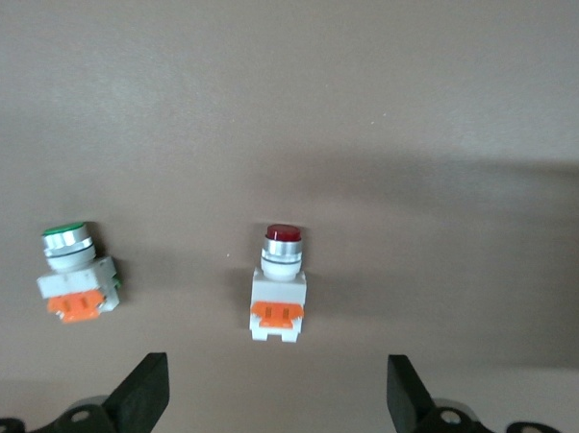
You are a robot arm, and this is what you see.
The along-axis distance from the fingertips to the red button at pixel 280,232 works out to 9.3 cm.
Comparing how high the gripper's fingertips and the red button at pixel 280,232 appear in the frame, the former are lower.
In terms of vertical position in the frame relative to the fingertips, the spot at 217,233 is further up.
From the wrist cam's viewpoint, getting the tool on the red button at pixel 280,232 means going up.
